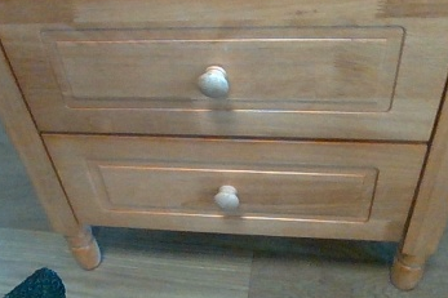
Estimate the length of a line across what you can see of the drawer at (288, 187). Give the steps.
Physical size ≈ 37.2 cm
Edges: (60, 178), (414, 192)
Size in pixels = √((414 − 60)² + (192 − 178)²) = 354 px
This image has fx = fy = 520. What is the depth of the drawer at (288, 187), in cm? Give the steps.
Depth = focal length × physical size ÷ size in pixels = 520 × 37.2 ÷ 354 = 54.6 cm
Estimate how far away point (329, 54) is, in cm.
40.5
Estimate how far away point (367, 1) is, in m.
0.37
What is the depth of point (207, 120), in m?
0.47
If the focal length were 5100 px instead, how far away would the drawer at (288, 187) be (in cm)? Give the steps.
Depth = focal length × physical size ÷ size in pixels = 5100 × 37.2 ÷ 354 = 535.9 cm
